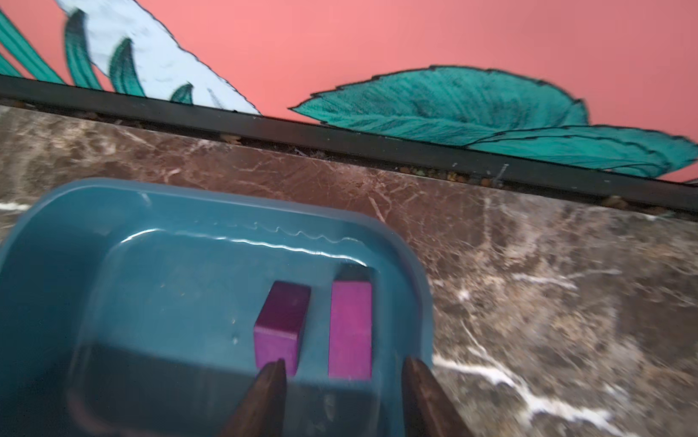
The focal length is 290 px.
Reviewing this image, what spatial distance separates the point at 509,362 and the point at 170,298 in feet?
0.826

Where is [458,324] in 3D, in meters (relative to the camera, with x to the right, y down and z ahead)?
(0.080, 0.073, 0.217)

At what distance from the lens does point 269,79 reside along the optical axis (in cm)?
23.1

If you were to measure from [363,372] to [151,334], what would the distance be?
154 mm

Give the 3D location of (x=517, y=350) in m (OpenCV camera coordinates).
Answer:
(0.122, 0.089, 0.214)

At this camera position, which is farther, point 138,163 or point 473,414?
point 138,163

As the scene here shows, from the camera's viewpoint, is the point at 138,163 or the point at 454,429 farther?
the point at 138,163

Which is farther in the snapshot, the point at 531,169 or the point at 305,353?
the point at 531,169

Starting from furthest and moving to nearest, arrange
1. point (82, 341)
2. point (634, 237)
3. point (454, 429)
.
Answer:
point (634, 237)
point (82, 341)
point (454, 429)

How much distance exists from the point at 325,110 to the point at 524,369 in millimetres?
245

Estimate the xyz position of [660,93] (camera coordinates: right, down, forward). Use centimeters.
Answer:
(20.0, -7.5, 19.0)

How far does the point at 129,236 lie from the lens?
0.214m

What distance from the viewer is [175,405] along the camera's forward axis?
193 mm

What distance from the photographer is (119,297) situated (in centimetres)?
20.8

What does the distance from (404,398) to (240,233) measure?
16.3 cm

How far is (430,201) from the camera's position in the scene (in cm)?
23.6

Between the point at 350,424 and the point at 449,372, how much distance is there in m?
0.077

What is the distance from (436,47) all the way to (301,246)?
0.513ft

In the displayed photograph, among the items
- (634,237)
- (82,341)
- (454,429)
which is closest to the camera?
(454,429)

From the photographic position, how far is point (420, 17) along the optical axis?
6.54 inches

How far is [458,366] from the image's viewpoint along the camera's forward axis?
21.0cm

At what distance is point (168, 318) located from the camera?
207mm

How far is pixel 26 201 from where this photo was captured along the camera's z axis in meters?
0.228
